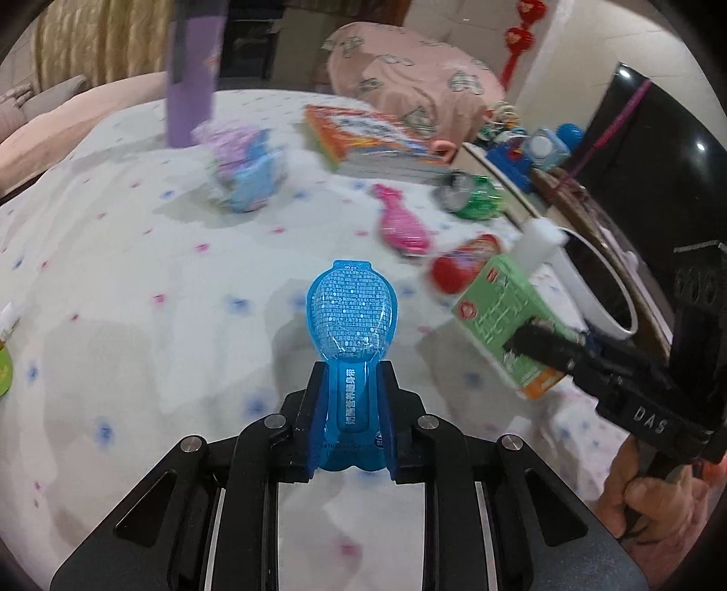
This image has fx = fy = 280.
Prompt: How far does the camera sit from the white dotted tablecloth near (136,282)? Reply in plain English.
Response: That's 14.7 cm.

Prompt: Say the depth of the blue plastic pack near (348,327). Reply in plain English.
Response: Its depth is about 12.4 cm.

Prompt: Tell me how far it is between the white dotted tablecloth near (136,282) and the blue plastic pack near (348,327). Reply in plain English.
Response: 14.5 cm or so.

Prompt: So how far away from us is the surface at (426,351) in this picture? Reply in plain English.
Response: 17.6 cm, roughly.

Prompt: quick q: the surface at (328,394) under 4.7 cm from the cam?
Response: No

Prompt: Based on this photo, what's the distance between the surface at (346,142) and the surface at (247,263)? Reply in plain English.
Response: They're about 19.2 cm apart.

